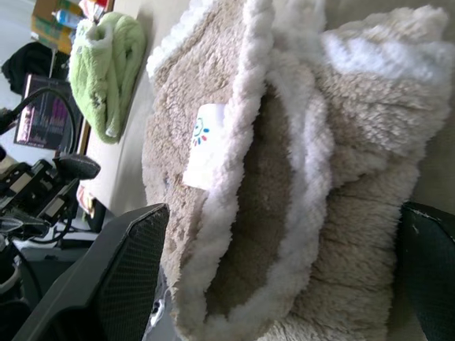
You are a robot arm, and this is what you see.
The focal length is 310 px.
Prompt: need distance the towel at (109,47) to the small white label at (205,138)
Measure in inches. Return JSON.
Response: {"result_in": 12.5}

